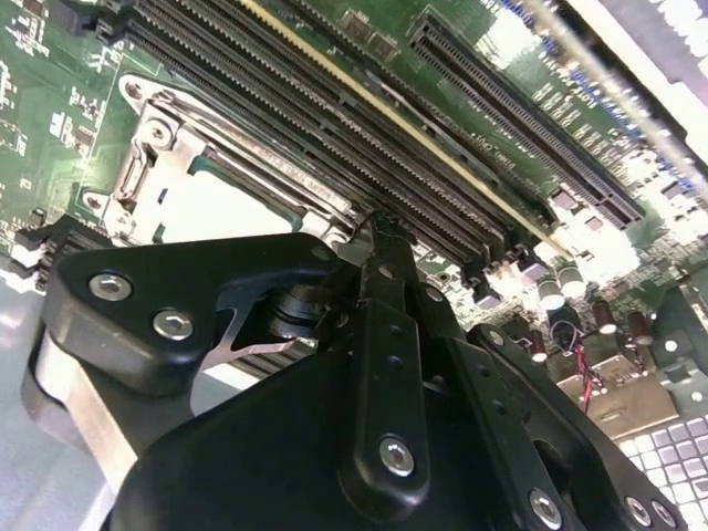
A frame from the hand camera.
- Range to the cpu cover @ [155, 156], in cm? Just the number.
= 14.8
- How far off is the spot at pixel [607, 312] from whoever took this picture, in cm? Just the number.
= 16.6
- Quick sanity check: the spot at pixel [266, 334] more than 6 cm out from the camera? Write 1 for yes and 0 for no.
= 1
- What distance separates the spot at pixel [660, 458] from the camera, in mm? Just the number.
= 153
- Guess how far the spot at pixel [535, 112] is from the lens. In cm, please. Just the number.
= 11.8
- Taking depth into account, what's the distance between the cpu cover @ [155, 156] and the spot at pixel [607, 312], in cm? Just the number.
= 17.4
